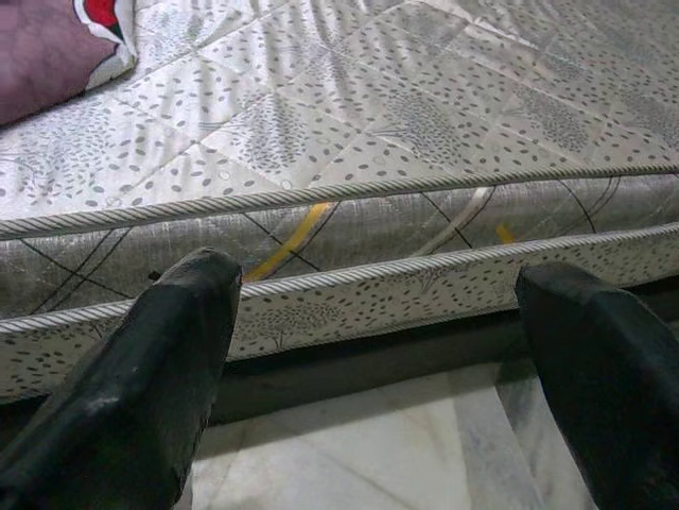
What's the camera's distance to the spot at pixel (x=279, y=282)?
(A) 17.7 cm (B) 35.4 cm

B

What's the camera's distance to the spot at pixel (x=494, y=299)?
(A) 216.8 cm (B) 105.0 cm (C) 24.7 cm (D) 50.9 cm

D

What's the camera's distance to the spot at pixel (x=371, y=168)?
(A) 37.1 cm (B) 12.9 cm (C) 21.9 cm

A

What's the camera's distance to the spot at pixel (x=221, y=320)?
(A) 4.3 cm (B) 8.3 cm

B

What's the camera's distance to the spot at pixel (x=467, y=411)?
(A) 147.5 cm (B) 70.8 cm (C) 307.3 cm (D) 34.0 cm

B

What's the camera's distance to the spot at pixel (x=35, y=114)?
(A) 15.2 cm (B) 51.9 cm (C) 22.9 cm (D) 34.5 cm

D

